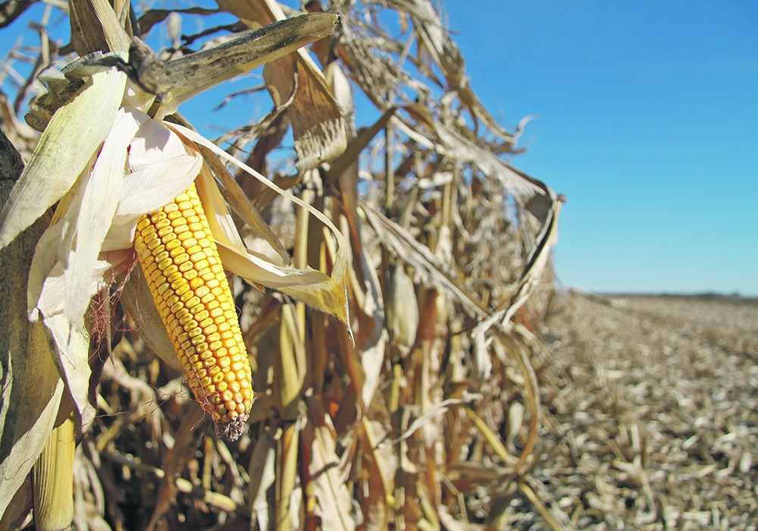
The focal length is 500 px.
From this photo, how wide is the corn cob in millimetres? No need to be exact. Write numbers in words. forty-five millimetres
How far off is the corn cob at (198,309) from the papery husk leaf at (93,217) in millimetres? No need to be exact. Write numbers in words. seventy-eight millimetres
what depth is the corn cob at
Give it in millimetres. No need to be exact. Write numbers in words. three hundred eight millimetres
